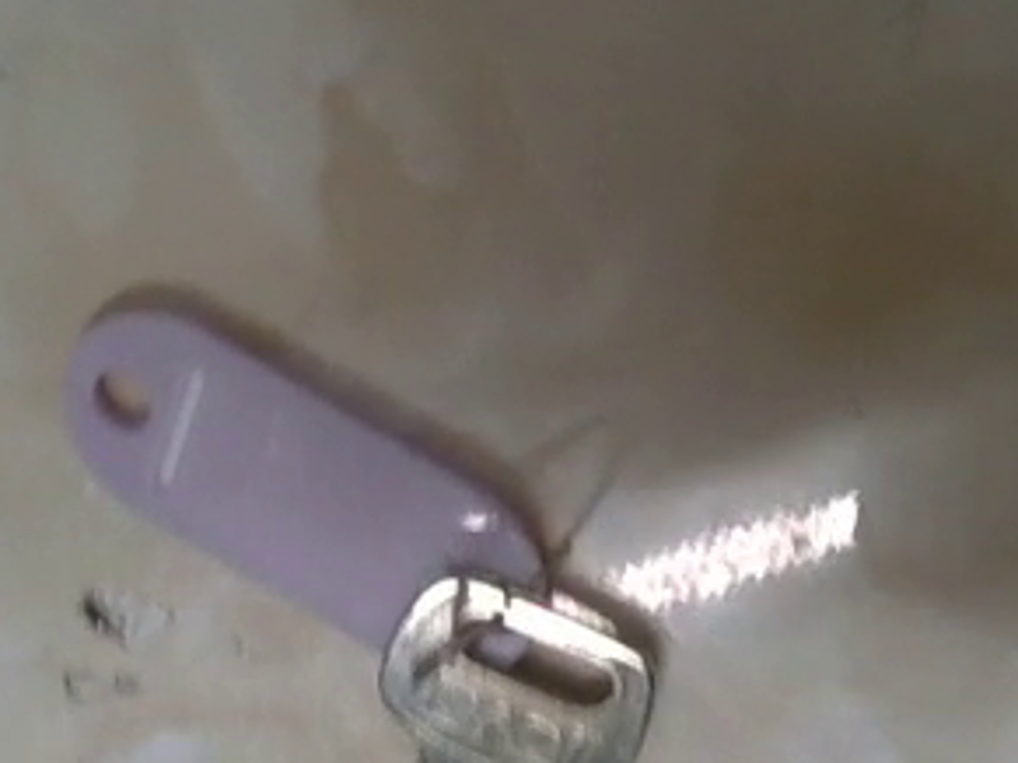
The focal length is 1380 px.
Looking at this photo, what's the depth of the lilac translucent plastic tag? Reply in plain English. The lilac translucent plastic tag is at a depth of 5.0 in.
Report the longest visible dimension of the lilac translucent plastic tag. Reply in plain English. The longest visible dimension of the lilac translucent plastic tag is 1.6 in.
